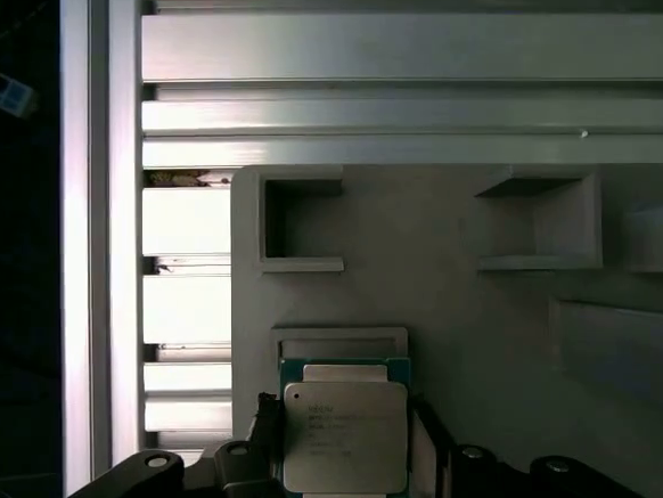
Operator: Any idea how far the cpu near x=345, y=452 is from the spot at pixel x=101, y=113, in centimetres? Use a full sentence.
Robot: Measured point to point, the cpu near x=345, y=452 and the spot at pixel x=101, y=113 are 18.0 cm apart.
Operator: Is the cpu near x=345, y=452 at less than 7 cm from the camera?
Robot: No
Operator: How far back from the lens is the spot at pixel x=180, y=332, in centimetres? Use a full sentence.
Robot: The depth of the spot at pixel x=180, y=332 is 20.2 cm.
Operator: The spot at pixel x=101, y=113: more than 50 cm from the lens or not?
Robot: No
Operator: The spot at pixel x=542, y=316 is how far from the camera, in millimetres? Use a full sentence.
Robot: From where the picture was taken, the spot at pixel x=542, y=316 is about 201 mm away.
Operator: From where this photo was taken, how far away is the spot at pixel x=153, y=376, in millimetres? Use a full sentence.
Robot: From where the picture was taken, the spot at pixel x=153, y=376 is about 201 mm away.
